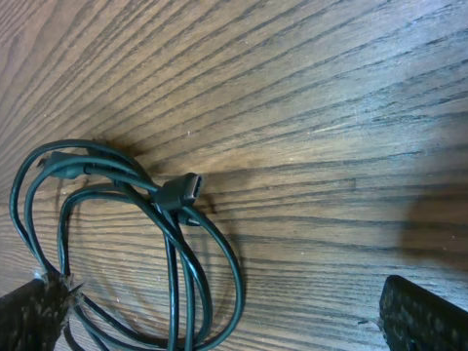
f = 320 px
Q: Robot, is the plug at (175, 195) under 2.3 centimetres from your finger tips?
A: no
